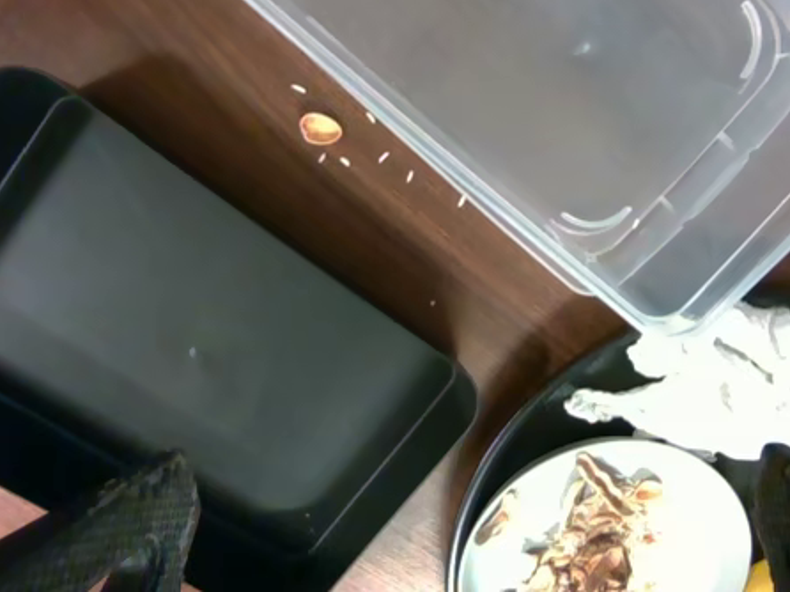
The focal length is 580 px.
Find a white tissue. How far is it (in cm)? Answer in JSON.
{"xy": [767, 381], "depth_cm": 31.7}
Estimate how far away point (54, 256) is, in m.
0.298
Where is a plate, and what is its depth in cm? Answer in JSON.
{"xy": [704, 559], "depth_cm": 36.8}
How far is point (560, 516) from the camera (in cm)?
35.4
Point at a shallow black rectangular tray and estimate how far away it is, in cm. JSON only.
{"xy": [133, 332], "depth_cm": 31.2}
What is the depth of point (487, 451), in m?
0.326
